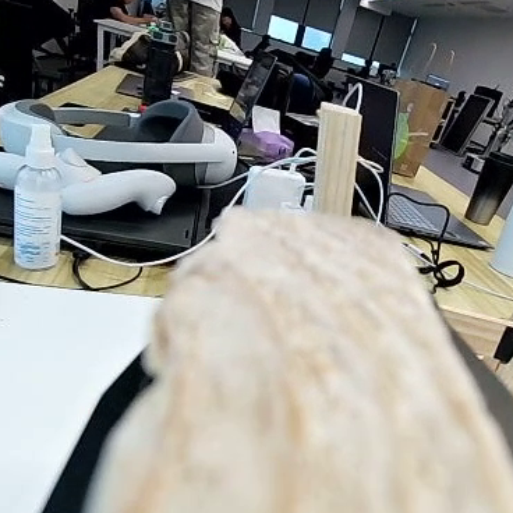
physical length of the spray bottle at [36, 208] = 5.2 inches.
